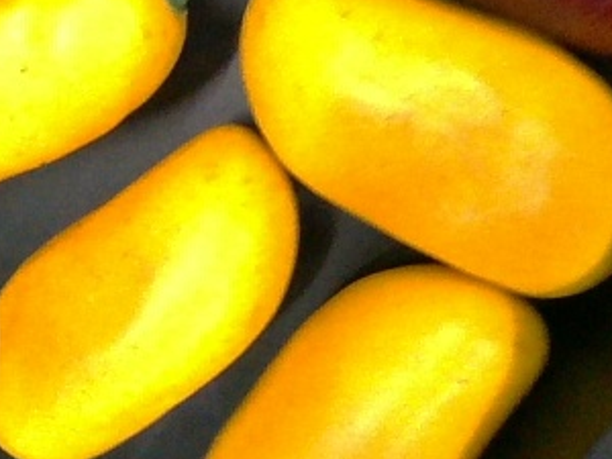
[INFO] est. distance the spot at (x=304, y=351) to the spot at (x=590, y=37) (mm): 115
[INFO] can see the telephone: No
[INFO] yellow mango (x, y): (x=368, y=429)
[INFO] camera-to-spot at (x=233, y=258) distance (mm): 220
